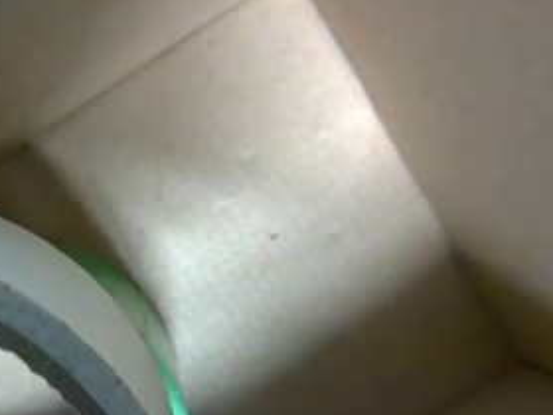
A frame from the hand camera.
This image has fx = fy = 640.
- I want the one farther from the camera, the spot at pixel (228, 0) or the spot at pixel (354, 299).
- Seen from the camera, of the spot at pixel (228, 0) and the spot at pixel (354, 299) the further one is the spot at pixel (354, 299).
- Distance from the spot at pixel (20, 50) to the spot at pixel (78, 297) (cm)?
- The distance of the spot at pixel (78, 297) from the spot at pixel (20, 50) is about 4.2 centimeters.
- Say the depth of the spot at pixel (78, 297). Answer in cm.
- The spot at pixel (78, 297) lies at roughly 8.0 centimeters from the camera.
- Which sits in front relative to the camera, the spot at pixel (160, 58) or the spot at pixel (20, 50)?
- The nearer to the camera, of the spot at pixel (160, 58) and the spot at pixel (20, 50), is the spot at pixel (20, 50).
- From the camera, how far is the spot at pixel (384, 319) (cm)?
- Looking through the camera, the spot at pixel (384, 319) is about 19.1 centimeters away.
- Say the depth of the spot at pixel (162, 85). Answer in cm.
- The spot at pixel (162, 85) has a depth from the camera of 17.3 centimeters.
